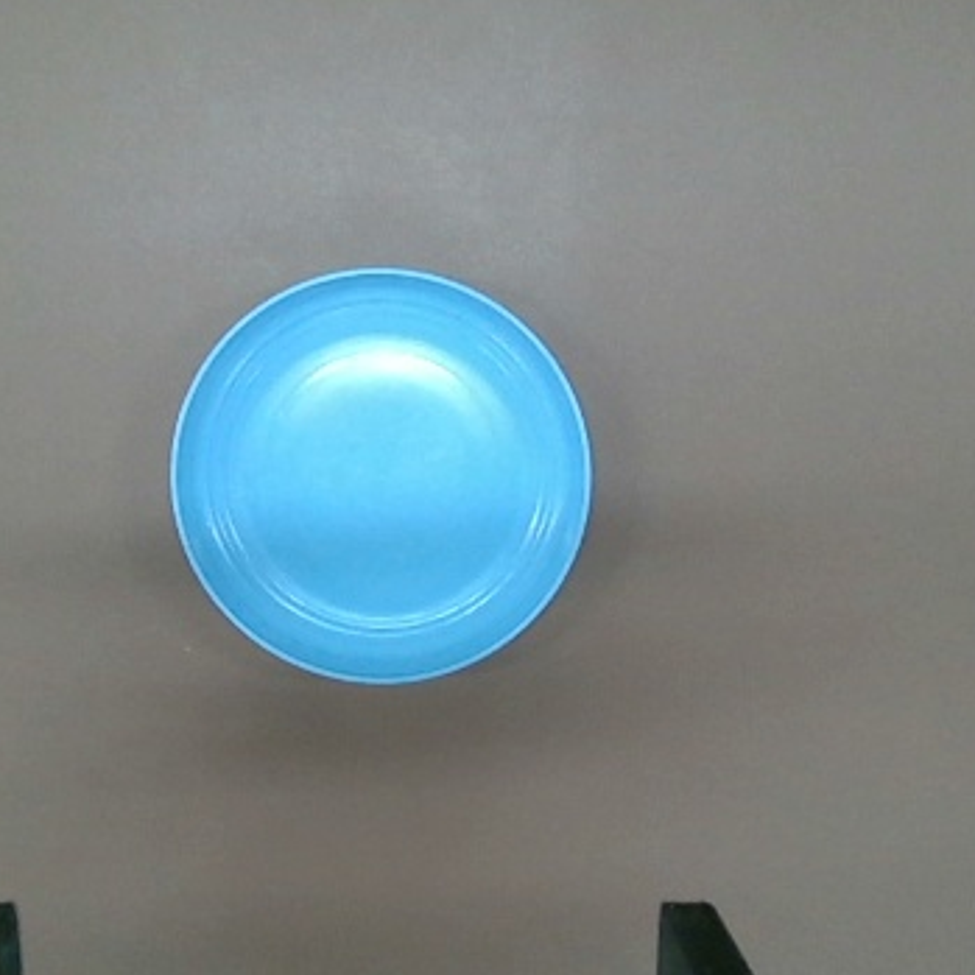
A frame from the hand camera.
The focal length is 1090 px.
[request] Looking at this photo, what's the depth of the blue plate at (381,448)?
[reply] 52.5 cm
[request] Determine the physical width of the blue plate at (381,448).
[reply] 19.6 cm
